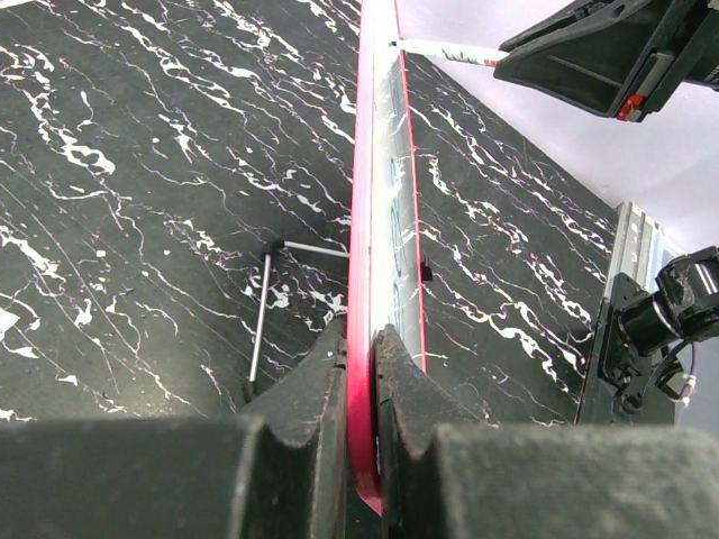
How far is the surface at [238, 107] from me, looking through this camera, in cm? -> 53 cm
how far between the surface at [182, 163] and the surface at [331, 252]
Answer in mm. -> 162 mm
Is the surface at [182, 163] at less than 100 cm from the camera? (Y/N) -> Y
